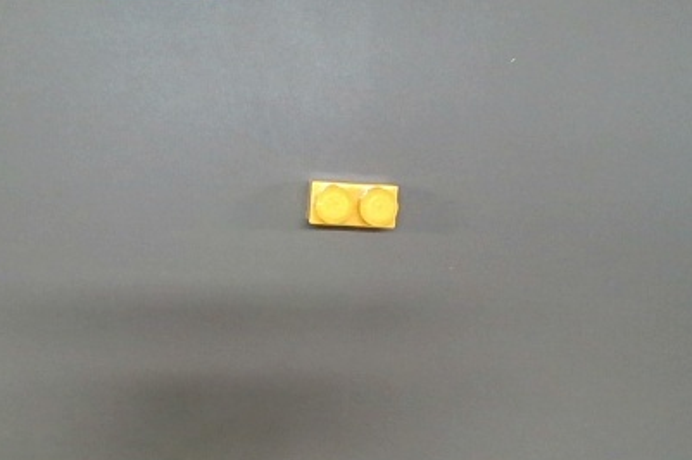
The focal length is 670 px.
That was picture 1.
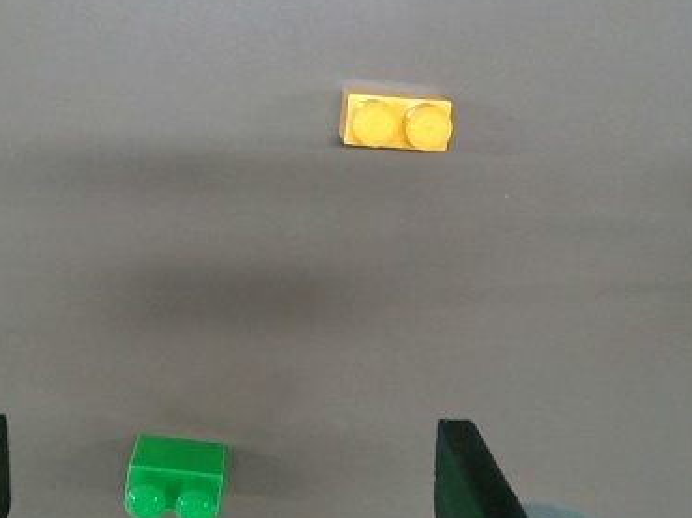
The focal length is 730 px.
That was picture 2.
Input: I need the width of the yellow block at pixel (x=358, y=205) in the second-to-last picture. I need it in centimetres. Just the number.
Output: 3.2
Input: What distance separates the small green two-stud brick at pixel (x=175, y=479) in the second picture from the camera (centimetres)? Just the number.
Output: 47.2
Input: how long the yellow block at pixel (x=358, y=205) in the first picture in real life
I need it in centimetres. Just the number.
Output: 6.4
